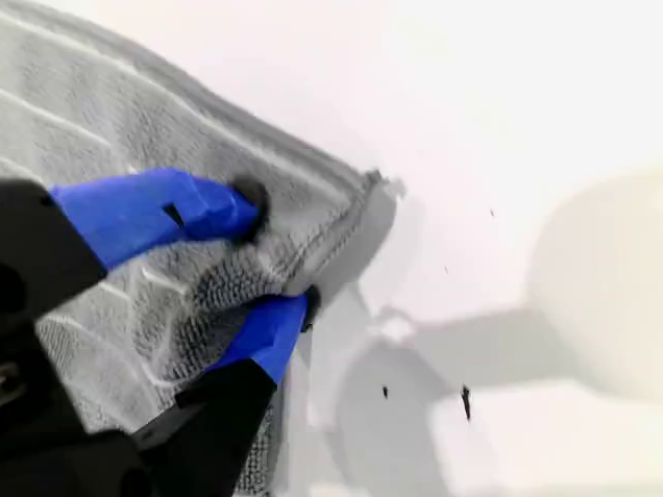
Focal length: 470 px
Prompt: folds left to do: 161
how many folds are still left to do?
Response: 161 folds

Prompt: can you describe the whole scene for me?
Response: a robot gripper with blue-covered fingers is pinching the edge of a grey towel with pale stripes. the towel lies on a bright white surface with a few small dark specks on it. soft shadows fall across the surface to the right.

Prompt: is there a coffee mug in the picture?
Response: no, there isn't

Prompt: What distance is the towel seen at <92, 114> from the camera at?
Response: Maybe 13.8 centimeters.

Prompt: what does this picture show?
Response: a close-up of a black gripper with blue fingertips grabbing a grey striped towel on a white surface.

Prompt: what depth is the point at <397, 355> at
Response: Looks like 12.6 centimeters.

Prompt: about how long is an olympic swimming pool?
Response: 50 metres

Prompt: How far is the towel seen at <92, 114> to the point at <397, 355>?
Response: 11.1 centimeters

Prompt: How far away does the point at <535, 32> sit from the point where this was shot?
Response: 8.7 centimeters, roughly.

